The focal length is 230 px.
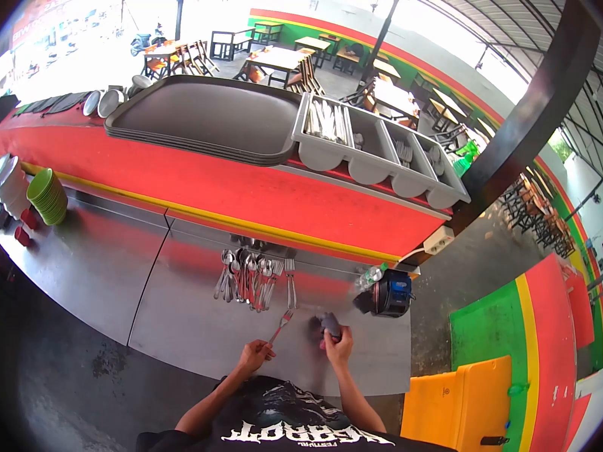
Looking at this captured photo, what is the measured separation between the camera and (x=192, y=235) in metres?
0.815

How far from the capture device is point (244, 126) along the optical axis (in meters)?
0.510

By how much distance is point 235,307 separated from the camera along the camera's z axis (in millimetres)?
697

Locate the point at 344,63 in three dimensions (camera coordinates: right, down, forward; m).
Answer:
(1.336, -5.097, 5.830)

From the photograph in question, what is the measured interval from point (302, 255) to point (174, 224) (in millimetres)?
503

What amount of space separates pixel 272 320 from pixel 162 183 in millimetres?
585

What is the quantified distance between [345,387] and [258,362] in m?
0.238

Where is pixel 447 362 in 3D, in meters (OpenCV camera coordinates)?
(1.325, 1.249, 1.523)

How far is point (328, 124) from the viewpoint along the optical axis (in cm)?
51.0

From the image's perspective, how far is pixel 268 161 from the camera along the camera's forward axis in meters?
0.474

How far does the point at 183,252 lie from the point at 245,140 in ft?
1.714

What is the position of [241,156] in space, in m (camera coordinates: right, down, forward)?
(-0.123, -0.143, 0.450)

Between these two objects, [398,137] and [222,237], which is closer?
[398,137]

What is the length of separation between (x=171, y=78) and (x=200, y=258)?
67.5cm

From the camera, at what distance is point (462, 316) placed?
159.4cm

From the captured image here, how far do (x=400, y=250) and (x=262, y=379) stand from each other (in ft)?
2.063

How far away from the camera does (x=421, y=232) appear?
2.280 ft

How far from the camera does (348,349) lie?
580mm

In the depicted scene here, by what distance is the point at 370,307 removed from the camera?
2.667ft
